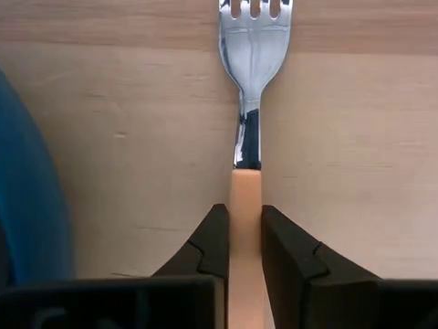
Query: Give me the range from the camera to the fork near 253,55. (Unit: centimetres) Number only.
Result: 9.8
Query: Estimate the distance that separates the fork near 253,55 and pixel 370,36. (Unit: centimetres) Number only.
Result: 4.0
Query: Camera distance of pixel 45,271? (Unit: centimetres) Number only.
Result: 8.9
